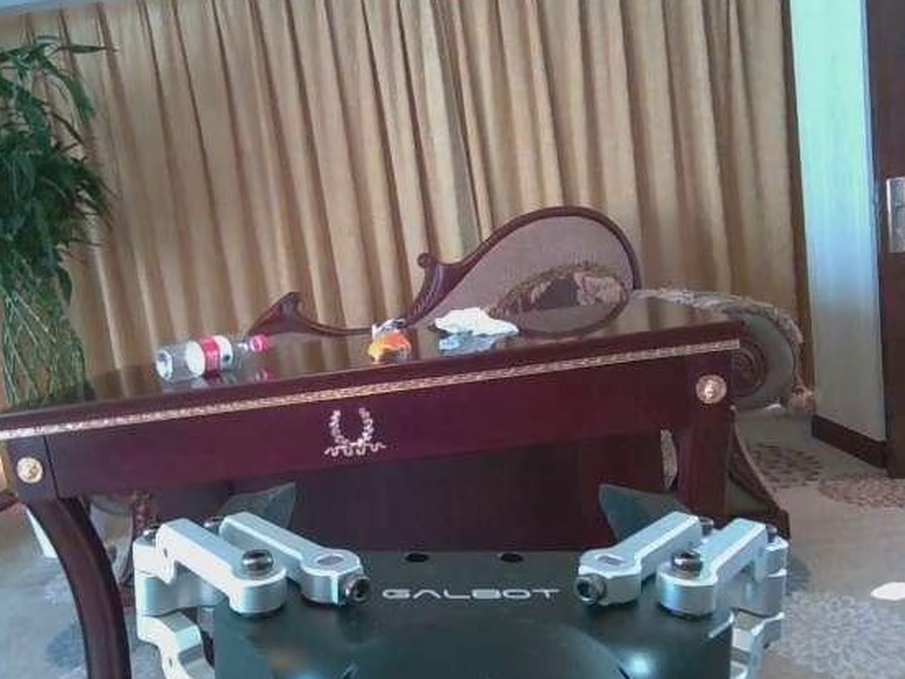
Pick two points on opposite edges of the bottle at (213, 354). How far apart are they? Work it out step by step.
Real size ≈ 16.6 cm
Edge pixels: (156, 368), (250, 346)
Size in the image = √((250 - 156)² + (368 - 346)²) = 97 px
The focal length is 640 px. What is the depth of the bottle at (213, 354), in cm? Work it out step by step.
Depth = focal length × real size / size in the image = 640 × 16.6 / 97 = 109.5 cm
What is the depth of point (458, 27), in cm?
293.6
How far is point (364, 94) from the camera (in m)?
2.982
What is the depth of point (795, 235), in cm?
296.5
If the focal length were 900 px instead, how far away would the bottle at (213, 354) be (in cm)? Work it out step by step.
Depth = focal length × real size / size in the image = 900 × 16.6 / 97 = 154.0 cm
